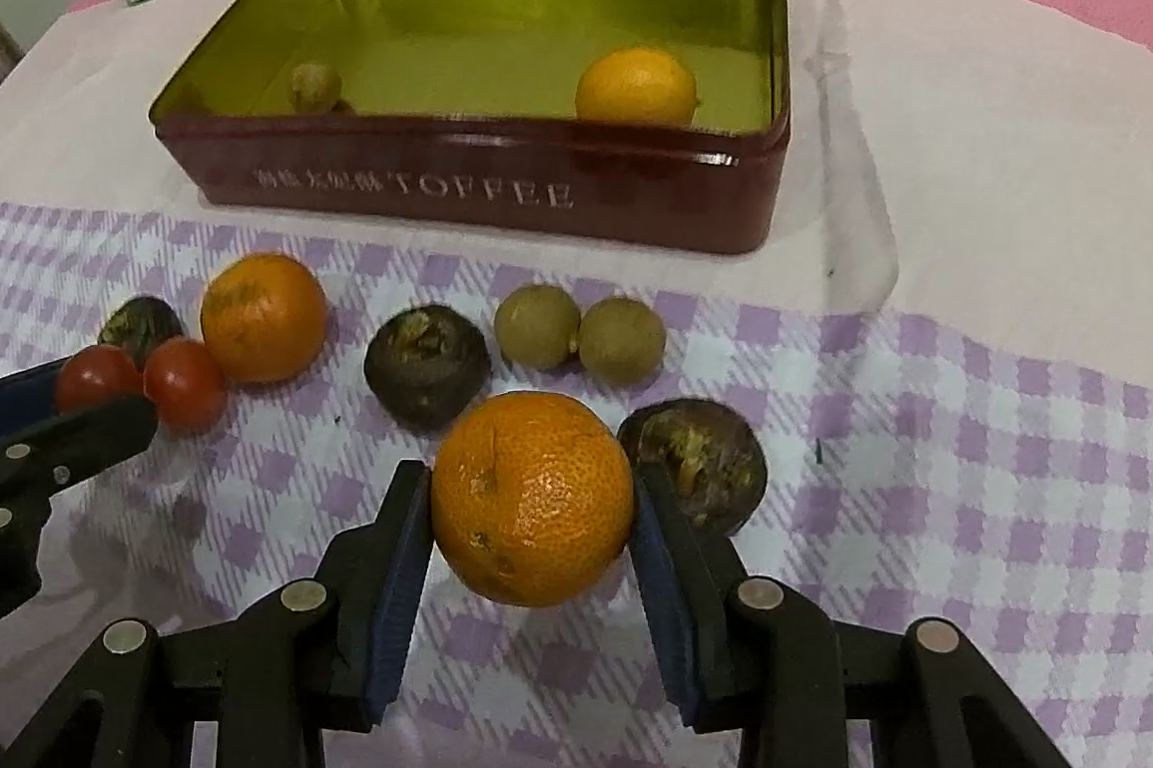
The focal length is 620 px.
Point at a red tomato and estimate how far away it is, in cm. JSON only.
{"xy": [185, 383], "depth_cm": 16.7}
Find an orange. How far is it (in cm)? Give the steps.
Position in the image: (529, 478)
Endpoints: (431, 499), (632, 499)
Span in pixels = 632 - 431 = 201 px
Physical span ≈ 3.6 cm
Distance from the camera = focal length * physical span / span in pixels = 620 * 3.6 / 201 = 11.1 cm
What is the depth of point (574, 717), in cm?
12.9
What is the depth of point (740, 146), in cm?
14.5
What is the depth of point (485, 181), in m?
0.183
